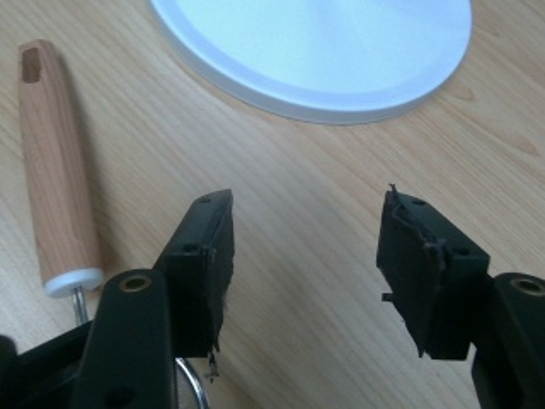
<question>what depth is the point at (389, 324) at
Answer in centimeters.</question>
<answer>The depth is 16.9 centimeters.</answer>
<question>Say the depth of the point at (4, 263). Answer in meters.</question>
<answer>Around 0.147 meters.</answer>
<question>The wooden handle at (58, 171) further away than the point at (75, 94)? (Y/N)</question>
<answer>N</answer>
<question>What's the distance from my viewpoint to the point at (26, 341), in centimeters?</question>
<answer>13.9 centimeters.</answer>
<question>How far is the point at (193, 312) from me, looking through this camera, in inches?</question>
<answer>Maybe 2.9 inches.</answer>
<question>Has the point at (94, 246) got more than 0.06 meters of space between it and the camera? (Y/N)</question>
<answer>Y</answer>
